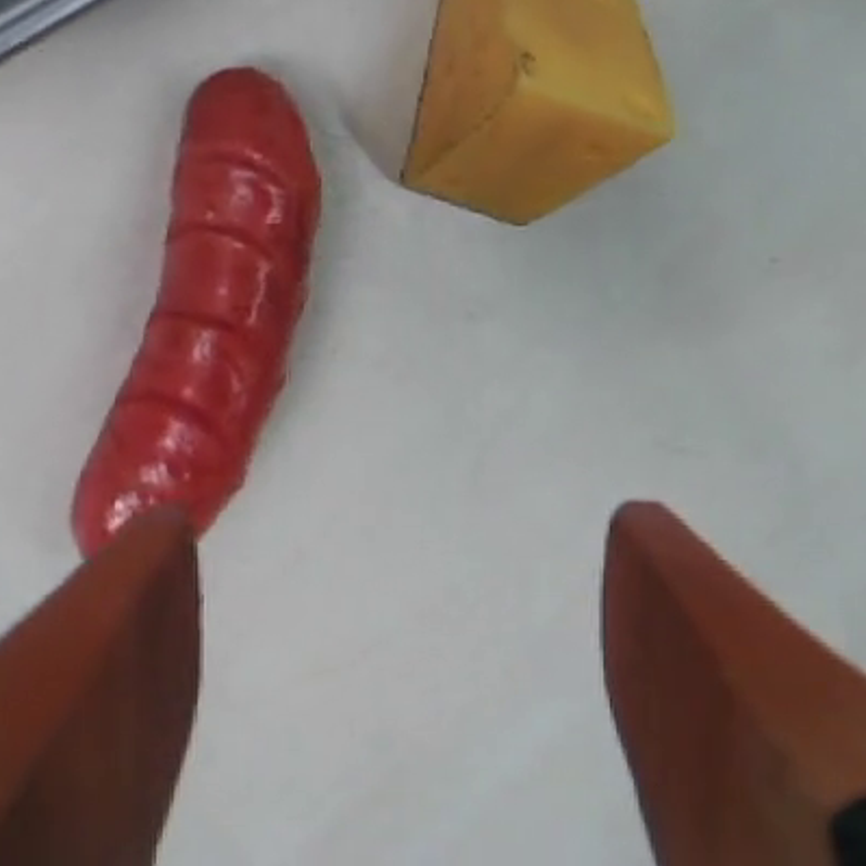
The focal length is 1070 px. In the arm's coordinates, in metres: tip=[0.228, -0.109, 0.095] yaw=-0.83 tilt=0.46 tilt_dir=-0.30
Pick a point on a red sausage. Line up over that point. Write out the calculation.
Red sausage: at (213, 307)
Going straight down, the gripper lands at: (234, 435)
Error right in the picture ≈ -0.002 m
Error up in the picture ≈ 0.023 m
Picture right, in the arm's axes = (cos(yaw), sin(yaw)) = (cos(-0.83), sin(-0.83)) = (0.675, -0.738)
Picture up, in the arm's axes = (-sin(yaw), cos(yaw)) = (0.738, 0.675)
Move = error right * picture right + error up * picture up = -0.002 * (0.675, -0.738) + 0.023 * (0.738, 0.675) = (0.016, 0.017) m
Target = tip + move = (0.228, -0.109) + (0.016, 0.017) = (0.244, -0.092) m
Distance to move = sqrt(0.016^2 + 0.017^2) = 0.023 m
Lined up already (within 0.02 m)? 0.023 >= 0.02, so no
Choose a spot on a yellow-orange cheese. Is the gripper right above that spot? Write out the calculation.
Yellow-orange cheese: at (535, 48)
Going straight down, the gripper lands at: (234, 435)
Error right in the picture ≈ 0.054 m
Error up in the picture ≈ 0.068 m
Picture right, in the arm's axes = (cos(yaw), sin(yaw)) = (cos(-0.83), sin(-0.83)) = (0.675, -0.738)
Picture up, in the arm's axes = (-sin(yaw), cos(yaw)) = (0.738, 0.675)
Move = error right * picture right + error up * picture up = 0.054 * (0.675, -0.738) + 0.068 * (0.738, 0.675) = (0.087, 0.006) m
Target = tip + move = (0.228, -0.109) + (0.087, 0.006) = (0.315, -0.103) m
Distance to move = sqrt(0.087^2 + 0.006^2) = 0.087 m
Lined up (within 0.02 m)? 0.087 >= 0.02, so no
